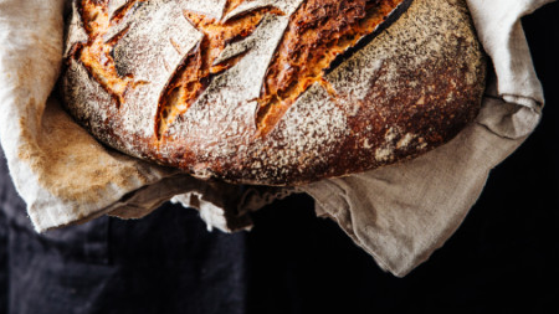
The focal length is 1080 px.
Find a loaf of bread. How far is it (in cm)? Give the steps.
Location: (272, 55)
Endpoints: (67, 55), (485, 58)
Size in the image = sqrt((485 - 67)**2 + (58 - 55)**2) = 418 px
Actual size ~ 28.5 cm
Distance = focal length * actual size / size in the image = 1080 * 28.5 / 418 = 73.6 cm
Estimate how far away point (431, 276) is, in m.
0.989
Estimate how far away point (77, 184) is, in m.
0.728
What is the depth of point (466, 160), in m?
0.779
